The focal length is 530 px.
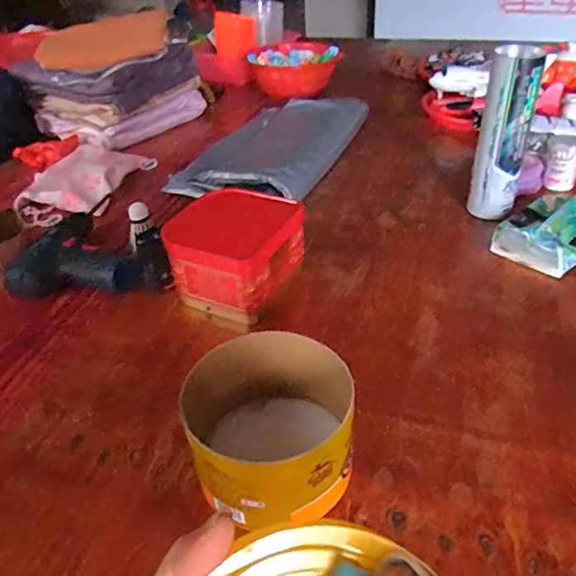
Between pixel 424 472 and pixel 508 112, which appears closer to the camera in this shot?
pixel 424 472

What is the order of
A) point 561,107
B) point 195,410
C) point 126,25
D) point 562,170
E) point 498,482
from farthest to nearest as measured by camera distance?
point 126,25 → point 561,107 → point 562,170 → point 195,410 → point 498,482

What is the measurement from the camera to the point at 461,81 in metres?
1.086

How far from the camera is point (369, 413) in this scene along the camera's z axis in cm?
51.7

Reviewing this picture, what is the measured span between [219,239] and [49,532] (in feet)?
1.104

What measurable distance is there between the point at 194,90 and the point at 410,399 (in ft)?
2.939

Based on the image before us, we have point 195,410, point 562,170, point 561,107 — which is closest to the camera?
point 195,410

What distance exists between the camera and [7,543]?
44.4 centimetres

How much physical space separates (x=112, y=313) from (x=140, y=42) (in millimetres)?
773

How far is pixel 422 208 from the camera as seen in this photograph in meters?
0.846

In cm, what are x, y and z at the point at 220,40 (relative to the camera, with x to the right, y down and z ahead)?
(-17.9, -65.8, 141.2)

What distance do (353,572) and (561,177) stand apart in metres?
0.796

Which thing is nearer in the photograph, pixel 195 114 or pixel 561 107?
pixel 561 107

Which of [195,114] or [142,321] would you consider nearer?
[142,321]

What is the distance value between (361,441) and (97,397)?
0.926 ft

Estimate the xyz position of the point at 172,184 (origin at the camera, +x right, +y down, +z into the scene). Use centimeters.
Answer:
(-19.8, -17.6, 90.4)

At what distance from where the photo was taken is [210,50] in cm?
140.6

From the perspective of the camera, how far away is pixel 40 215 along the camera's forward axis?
86.9 centimetres

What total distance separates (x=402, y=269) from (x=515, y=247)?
0.148 metres

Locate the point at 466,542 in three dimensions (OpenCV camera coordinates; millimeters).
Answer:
(140, 199, 415)

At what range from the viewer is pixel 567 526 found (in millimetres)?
419

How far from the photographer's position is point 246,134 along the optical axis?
42.95 inches

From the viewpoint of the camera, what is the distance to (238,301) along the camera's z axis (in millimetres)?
611
